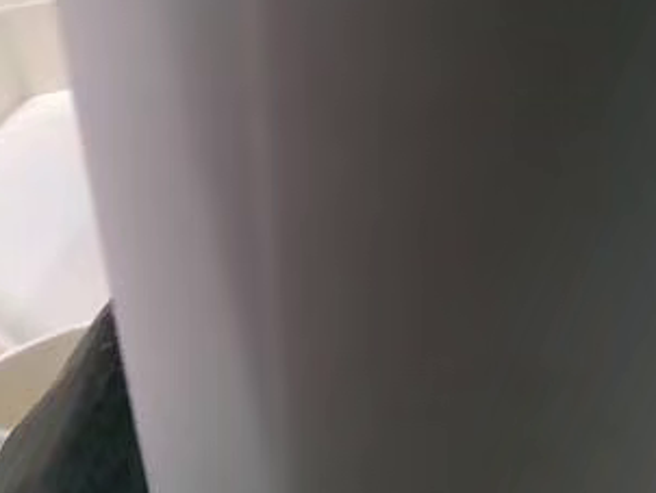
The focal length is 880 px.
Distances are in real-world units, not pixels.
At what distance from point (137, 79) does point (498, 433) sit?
2.9 centimetres

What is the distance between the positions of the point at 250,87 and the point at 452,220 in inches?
0.49

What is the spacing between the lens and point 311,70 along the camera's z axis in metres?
0.043

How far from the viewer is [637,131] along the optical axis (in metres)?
0.042

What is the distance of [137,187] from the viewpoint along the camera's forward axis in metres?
0.054

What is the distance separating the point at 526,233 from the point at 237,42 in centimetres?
1.8

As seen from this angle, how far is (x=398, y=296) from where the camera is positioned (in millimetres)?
48

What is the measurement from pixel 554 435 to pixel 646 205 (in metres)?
0.015

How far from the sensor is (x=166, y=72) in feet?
0.159

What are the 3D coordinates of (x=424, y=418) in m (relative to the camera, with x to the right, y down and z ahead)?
(0.006, 0.010, 0.052)

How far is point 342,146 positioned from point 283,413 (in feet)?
0.061

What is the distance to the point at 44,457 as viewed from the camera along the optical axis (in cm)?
6.4

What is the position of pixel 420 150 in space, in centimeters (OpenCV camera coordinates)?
(0.5, -0.5, 4.4)

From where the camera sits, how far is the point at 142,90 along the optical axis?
5.0cm

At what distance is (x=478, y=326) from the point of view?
4.8 centimetres

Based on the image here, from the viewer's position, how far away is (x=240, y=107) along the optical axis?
0.046 meters

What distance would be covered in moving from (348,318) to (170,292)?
0.042 feet

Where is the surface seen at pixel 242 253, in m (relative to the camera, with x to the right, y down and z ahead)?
(-0.005, 0.000, 0.051)
